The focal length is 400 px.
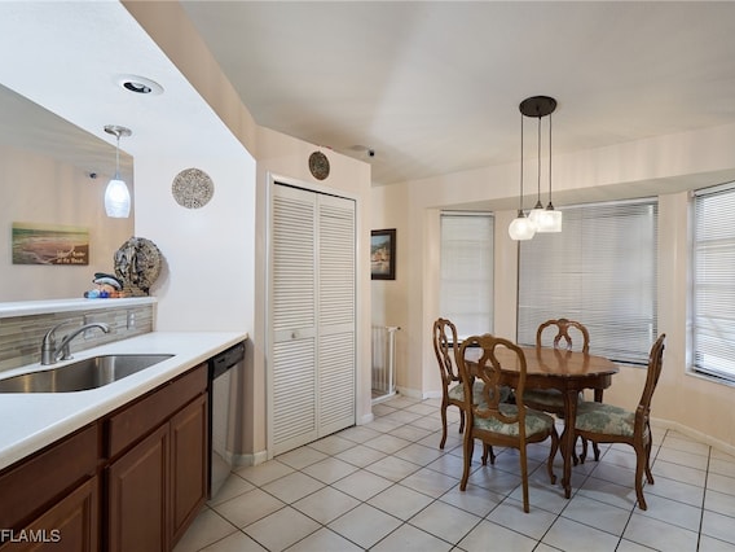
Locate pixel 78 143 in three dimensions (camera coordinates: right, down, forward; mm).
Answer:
(-2433, -1120, 3481)

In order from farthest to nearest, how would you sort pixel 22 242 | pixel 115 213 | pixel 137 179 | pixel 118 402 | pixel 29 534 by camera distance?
pixel 22 242, pixel 137 179, pixel 115 213, pixel 118 402, pixel 29 534

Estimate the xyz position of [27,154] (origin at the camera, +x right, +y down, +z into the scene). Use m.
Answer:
(-3.08, -1.10, 3.78)

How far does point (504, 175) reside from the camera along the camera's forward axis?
390cm

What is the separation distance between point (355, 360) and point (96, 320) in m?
1.95

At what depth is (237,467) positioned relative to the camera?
2820 millimetres

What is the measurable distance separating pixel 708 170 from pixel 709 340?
142 centimetres

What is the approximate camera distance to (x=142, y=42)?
4.67ft

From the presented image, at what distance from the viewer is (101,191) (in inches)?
175

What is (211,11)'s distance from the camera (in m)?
1.76

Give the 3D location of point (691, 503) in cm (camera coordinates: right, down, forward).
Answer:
(192, 134, 227)

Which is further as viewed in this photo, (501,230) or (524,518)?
(501,230)

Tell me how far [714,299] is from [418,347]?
2.70m

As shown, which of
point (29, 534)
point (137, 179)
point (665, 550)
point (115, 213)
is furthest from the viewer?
point (137, 179)

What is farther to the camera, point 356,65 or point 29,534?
point 356,65

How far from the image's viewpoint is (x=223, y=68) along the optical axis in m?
2.24

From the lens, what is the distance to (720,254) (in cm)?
312

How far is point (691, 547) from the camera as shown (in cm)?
188

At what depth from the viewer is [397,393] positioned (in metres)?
4.62

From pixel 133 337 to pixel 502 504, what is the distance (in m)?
2.51

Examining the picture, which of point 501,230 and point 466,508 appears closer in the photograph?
point 466,508

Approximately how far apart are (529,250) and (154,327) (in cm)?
363

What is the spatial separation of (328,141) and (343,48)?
147 centimetres
